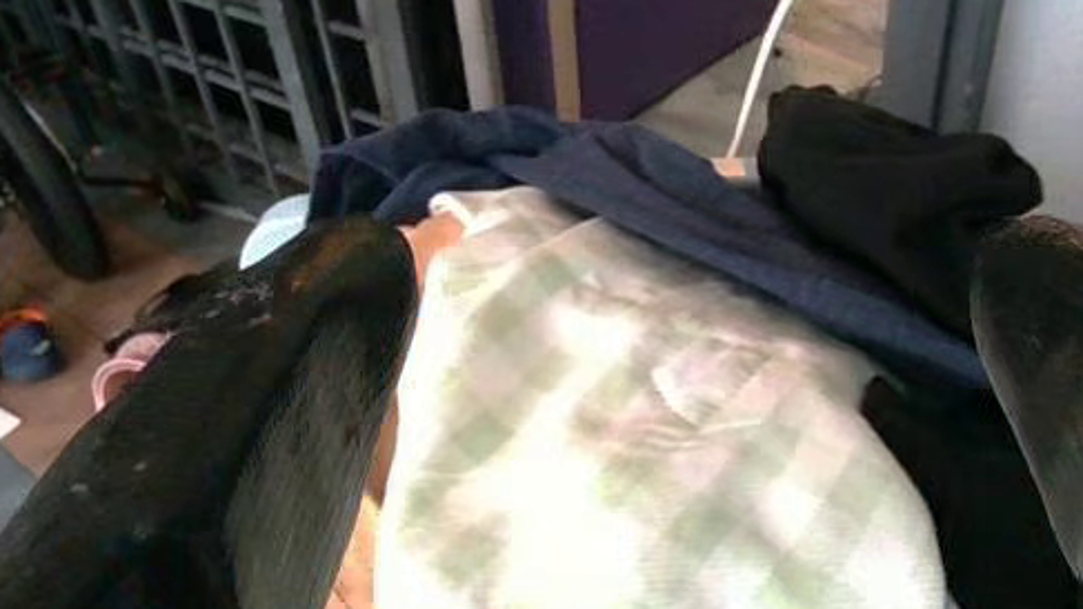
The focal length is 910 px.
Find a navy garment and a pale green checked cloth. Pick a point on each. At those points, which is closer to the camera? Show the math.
Navy garment: pixel (617, 172), depth ≈ 31.7 cm
Pale green checked cloth: pixel (657, 534), depth ≈ 19.4 cm
Depths: 19.4 < 31.7
Answer: pale green checked cloth
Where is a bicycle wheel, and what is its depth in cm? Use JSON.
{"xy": [18, 154], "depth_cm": 121.4}
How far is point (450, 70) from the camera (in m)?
1.237
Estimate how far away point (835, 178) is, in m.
0.300
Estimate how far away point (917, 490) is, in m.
0.199
